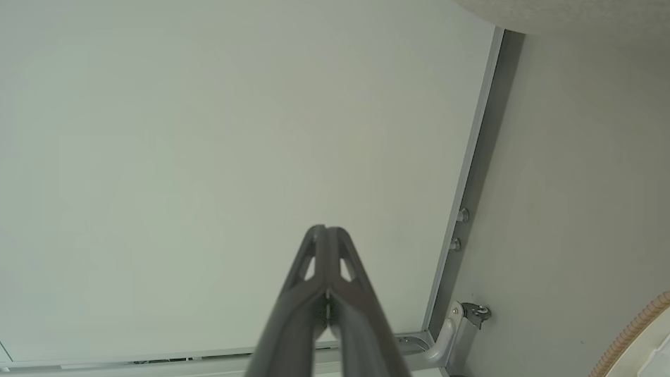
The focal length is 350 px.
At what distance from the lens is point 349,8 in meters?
0.62

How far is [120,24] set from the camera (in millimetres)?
561

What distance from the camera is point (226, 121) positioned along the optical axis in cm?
66.4

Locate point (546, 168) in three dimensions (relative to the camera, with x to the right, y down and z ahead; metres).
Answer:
(0.387, -0.037, 0.657)

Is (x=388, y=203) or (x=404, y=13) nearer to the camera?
(x=404, y=13)

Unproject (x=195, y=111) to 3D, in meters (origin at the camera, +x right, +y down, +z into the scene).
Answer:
(-0.262, -0.144, 0.644)

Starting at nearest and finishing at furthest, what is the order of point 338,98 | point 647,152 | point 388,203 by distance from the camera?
point 647,152
point 338,98
point 388,203

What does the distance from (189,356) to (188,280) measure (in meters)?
0.27

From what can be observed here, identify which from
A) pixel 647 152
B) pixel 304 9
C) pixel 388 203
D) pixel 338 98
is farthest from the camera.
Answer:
pixel 388 203

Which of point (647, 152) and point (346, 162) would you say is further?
point (346, 162)

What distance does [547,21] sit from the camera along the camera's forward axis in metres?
0.28

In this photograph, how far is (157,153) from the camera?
66.1 centimetres

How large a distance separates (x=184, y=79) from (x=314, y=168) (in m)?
0.30

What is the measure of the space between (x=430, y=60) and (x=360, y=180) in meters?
0.27

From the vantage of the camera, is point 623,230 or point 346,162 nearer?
point 623,230

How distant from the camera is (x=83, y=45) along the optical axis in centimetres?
56.1

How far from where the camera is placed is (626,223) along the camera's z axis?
1.661 feet

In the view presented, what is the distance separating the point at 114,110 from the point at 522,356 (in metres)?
0.94

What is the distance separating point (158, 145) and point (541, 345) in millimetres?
832

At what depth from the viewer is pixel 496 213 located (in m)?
0.81

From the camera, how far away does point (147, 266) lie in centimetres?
76.1

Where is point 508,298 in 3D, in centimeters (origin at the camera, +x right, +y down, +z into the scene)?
(37.7, 24.0, 76.2)

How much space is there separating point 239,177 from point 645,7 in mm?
644
